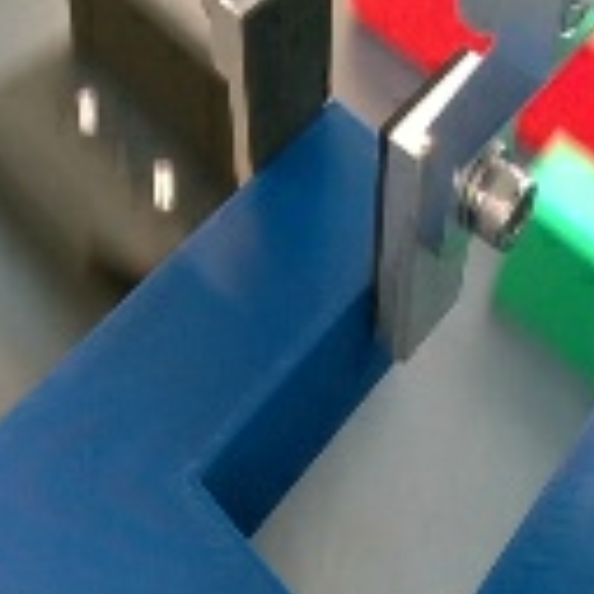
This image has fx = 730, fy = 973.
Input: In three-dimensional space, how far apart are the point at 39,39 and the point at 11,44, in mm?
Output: About 14 mm apart.
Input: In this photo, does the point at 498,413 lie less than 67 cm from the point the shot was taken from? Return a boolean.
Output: True
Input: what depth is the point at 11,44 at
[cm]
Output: I'd say 37.3 cm.
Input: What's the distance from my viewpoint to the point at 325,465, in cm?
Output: I'd say 26.0 cm.
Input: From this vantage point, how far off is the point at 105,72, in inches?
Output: 14.0 in or so.
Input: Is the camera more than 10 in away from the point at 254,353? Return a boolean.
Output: False
